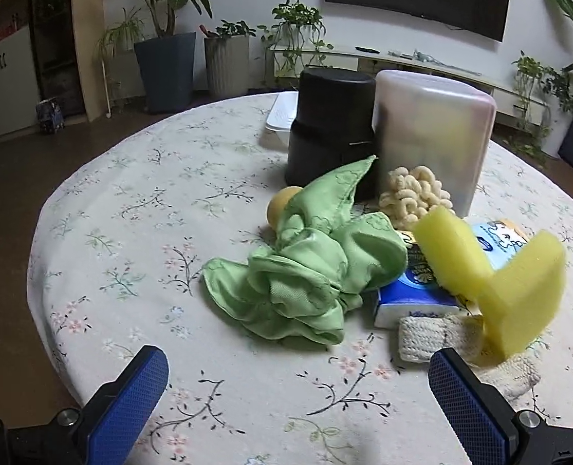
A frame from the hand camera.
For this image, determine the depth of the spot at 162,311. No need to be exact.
8 inches.
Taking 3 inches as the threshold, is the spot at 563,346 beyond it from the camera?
Yes.
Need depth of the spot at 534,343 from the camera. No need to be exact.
7 inches.
